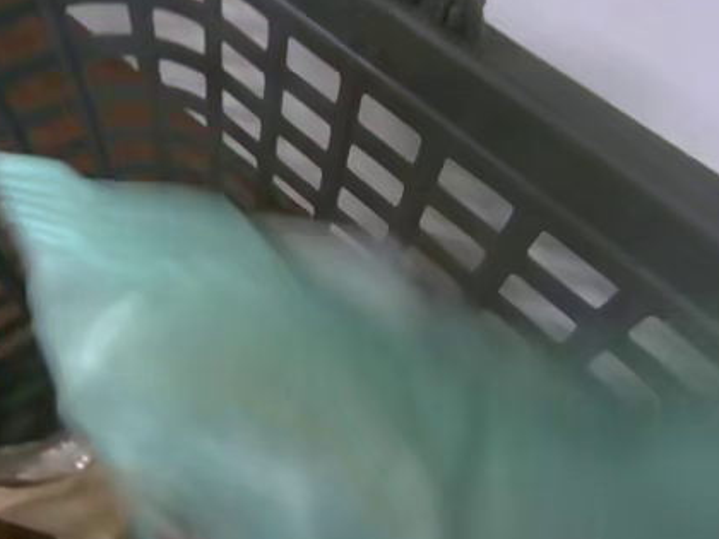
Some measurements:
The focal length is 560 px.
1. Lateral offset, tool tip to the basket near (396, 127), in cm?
right by 2.1
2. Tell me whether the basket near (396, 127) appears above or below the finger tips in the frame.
above
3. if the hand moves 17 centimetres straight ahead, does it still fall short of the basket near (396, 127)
no
